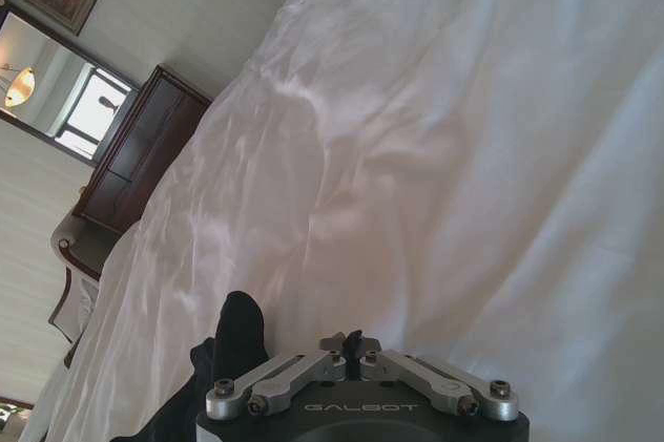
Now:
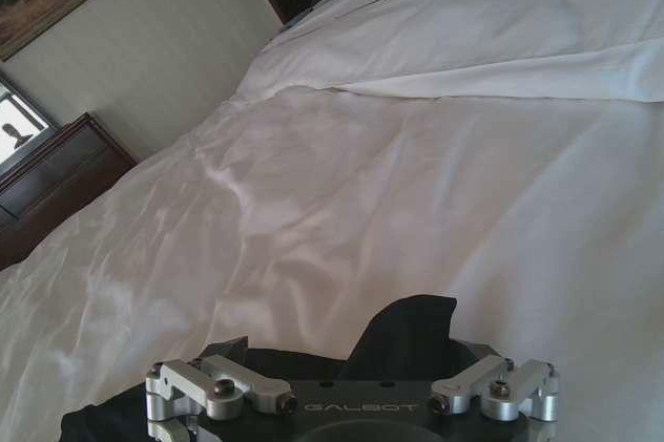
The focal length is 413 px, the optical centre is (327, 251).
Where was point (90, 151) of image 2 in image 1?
[171, 103]
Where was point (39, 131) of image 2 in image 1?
[125, 96]
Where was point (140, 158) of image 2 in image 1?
[214, 96]
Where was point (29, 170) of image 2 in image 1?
[127, 134]
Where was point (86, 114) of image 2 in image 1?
[158, 67]
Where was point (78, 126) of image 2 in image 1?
[154, 81]
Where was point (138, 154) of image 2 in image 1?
[212, 94]
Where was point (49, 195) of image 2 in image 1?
[149, 154]
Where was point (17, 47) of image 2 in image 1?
[83, 17]
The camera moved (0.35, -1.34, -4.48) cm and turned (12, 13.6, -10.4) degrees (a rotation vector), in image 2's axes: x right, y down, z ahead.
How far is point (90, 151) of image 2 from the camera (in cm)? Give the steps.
In image 1: (171, 103)
Lens distortion: small
Without the rotation = (171, 103) rotated by (-12, -13.6, 10.4) degrees = (85, 148)
Disparity in x = 85 - 90 = -5 px, too small to triangulate
Estimated depth ~ 252.2 cm
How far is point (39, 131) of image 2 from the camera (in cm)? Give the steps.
In image 1: (125, 96)
Lens distortion: small
Without the rotation = (125, 96) rotated by (-12, -13.6, 10.4) degrees = (34, 128)
Disparity in x = 34 - 39 = -5 px, too small to triangulate
Estimated depth ~ 272.9 cm
